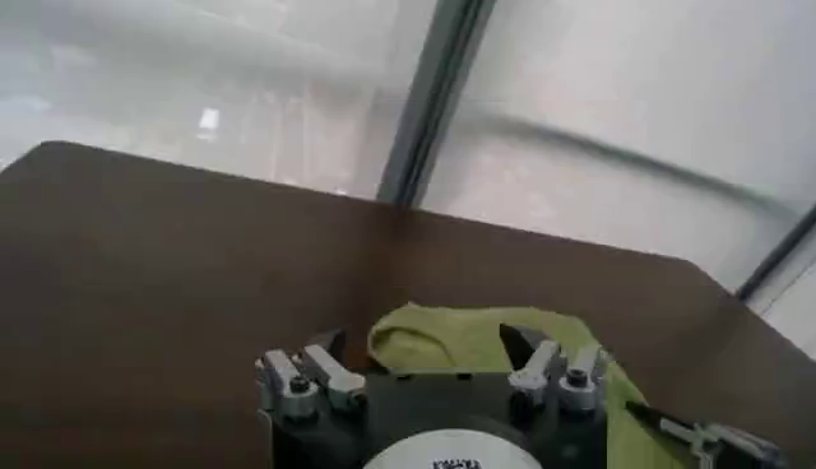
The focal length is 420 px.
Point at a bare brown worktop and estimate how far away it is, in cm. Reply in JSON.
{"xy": [166, 281], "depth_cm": 40.9}
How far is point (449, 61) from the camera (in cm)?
77.2
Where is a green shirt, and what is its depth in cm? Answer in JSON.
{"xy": [472, 338], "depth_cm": 43.1}
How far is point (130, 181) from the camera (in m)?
0.527
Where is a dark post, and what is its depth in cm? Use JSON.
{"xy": [427, 96], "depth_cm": 79.9}
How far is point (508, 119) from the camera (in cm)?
85.1
